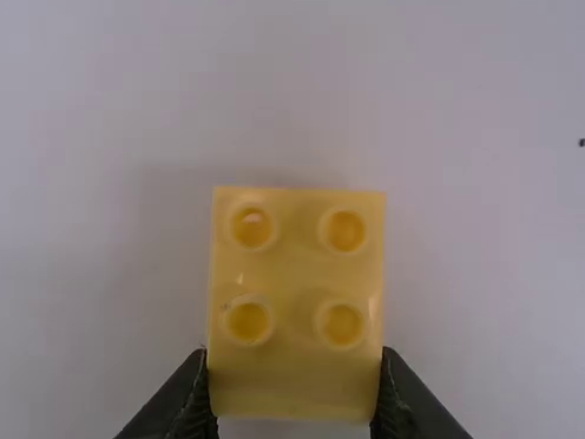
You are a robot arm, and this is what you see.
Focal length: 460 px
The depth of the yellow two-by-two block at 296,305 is 86 mm.
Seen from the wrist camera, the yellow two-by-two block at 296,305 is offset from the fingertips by 2 mm right.
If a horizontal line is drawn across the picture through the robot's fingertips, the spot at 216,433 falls below it.
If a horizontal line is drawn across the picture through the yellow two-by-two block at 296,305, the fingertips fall below it.
